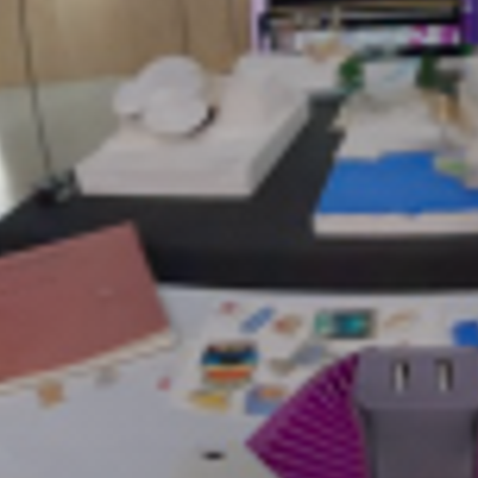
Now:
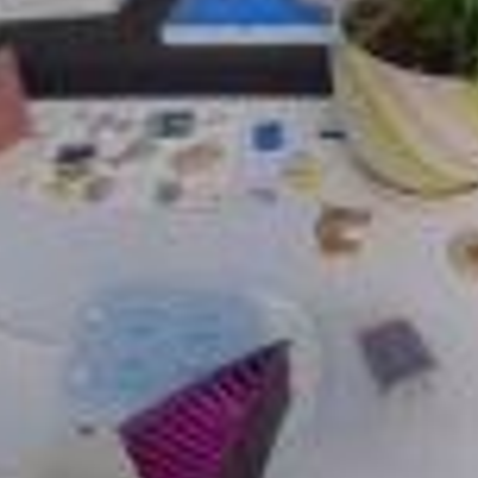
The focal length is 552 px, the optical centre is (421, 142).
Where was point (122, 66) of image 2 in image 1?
[268, 254]
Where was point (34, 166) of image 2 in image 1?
[176, 366]
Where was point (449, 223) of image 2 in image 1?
out of view
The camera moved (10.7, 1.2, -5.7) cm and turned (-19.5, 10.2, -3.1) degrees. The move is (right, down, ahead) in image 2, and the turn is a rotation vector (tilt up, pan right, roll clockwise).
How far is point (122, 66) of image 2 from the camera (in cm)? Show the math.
In image 1: (268, 254)
Lens distortion: too large to triangulate
Depth by eye ≈ 67.7 cm
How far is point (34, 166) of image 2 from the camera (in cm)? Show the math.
In image 1: (176, 366)
Lens distortion: too large to triangulate
Depth by eye ≈ 47.1 cm
